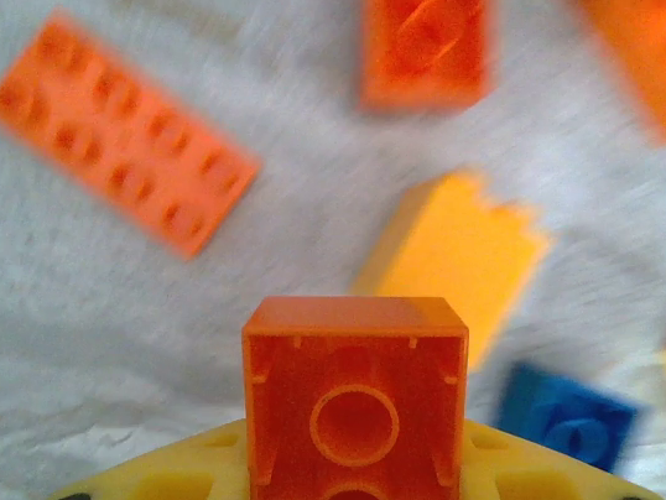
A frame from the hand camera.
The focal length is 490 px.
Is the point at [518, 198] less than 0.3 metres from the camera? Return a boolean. True
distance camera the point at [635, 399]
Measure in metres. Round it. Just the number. 0.16
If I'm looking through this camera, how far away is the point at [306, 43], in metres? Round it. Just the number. 0.14
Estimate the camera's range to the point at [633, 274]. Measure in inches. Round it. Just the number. 6
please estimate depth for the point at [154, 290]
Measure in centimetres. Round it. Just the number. 14
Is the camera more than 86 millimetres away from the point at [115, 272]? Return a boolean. True
